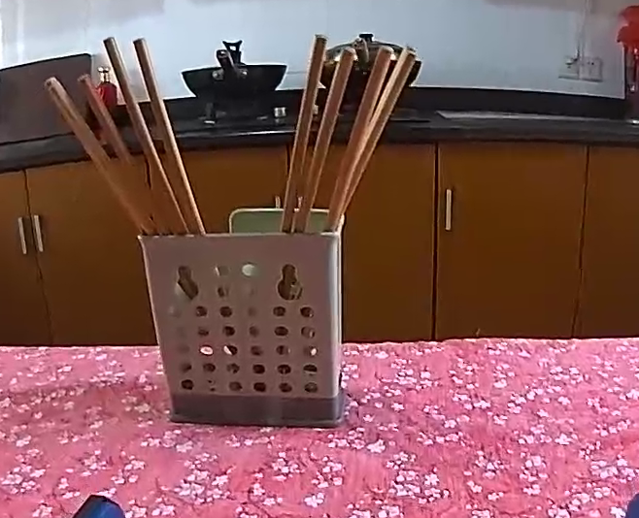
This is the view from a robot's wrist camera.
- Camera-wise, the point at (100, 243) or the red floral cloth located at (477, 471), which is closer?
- The red floral cloth located at (477, 471) sits closer.
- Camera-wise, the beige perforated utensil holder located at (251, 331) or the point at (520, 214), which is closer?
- The beige perforated utensil holder located at (251, 331) sits closer.
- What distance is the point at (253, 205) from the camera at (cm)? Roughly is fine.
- Maybe 159 centimeters.
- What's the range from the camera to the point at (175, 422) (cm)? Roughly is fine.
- Its depth is about 43 centimeters.
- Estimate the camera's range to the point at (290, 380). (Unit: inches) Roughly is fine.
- Roughly 16 inches from the viewpoint.
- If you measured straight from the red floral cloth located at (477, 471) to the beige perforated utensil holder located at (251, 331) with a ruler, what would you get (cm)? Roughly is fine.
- Around 18 centimeters, point to point.
